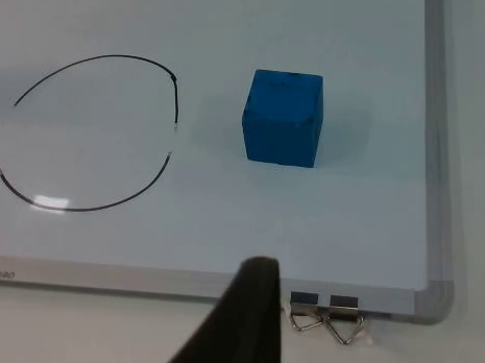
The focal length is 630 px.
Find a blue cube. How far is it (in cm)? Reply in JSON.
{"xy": [283, 115], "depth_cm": 42.9}
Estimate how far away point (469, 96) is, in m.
0.508
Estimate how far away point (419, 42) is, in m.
0.544
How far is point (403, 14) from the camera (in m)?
0.569
